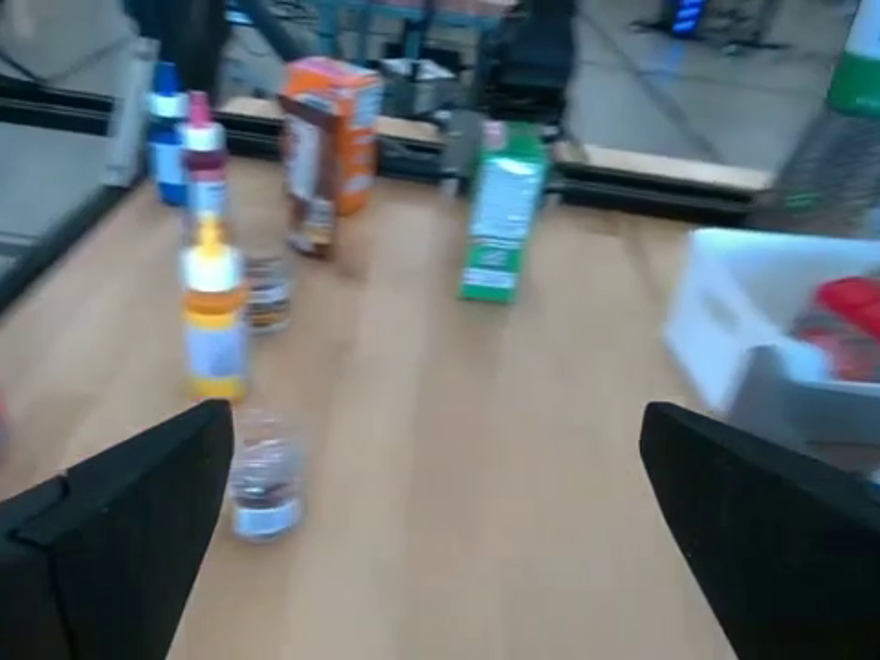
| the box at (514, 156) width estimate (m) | 0.044 |
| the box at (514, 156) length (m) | 0.131 |
